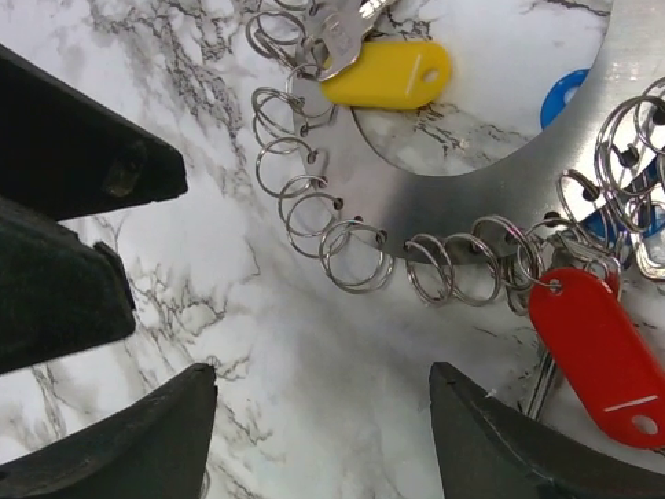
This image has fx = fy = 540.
Edge to edge, how wide is the yellow-headed key?
Roughly 0.9 in.
Camera-to-yellow-headed key range?
Roughly 6.8 in.
